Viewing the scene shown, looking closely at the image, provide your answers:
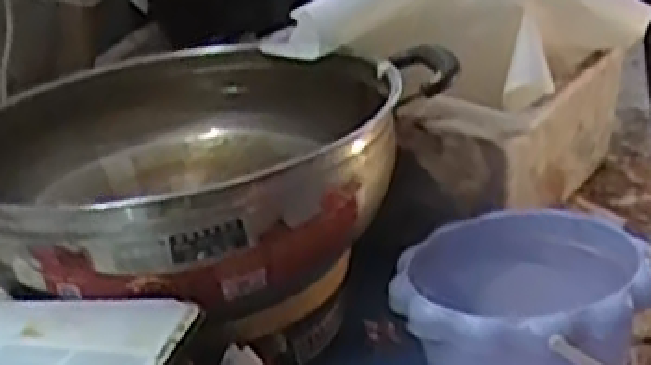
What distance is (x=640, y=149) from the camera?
42.90 inches

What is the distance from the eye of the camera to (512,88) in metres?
0.84

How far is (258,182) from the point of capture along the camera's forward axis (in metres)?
0.60

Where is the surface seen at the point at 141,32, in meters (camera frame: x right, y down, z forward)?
(-0.328, -0.268, 1.848)

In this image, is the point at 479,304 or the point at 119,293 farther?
the point at 479,304

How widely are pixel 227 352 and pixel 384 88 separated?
225mm

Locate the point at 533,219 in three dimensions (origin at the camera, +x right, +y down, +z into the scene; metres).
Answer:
(0.137, 0.025, 0.688)

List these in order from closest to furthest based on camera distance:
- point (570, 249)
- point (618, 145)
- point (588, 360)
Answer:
point (588, 360)
point (570, 249)
point (618, 145)

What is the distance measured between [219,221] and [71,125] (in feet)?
0.94

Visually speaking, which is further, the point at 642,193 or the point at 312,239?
the point at 642,193

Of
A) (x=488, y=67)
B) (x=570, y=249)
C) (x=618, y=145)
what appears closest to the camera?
(x=570, y=249)

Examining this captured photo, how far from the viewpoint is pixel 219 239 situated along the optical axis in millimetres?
599

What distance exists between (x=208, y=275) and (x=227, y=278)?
0.02 metres

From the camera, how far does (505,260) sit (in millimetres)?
716

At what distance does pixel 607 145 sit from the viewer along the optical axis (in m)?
1.09

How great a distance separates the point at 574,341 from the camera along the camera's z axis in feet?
1.86

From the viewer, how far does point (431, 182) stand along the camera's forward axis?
2.858 ft

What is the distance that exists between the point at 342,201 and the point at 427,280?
11.5cm

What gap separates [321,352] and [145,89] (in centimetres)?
25.7

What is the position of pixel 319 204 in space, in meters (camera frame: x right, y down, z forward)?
(-0.003, 0.014, 0.629)

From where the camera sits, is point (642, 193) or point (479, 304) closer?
point (479, 304)

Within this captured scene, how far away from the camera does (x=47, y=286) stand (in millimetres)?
623

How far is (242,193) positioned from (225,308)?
0.08 m
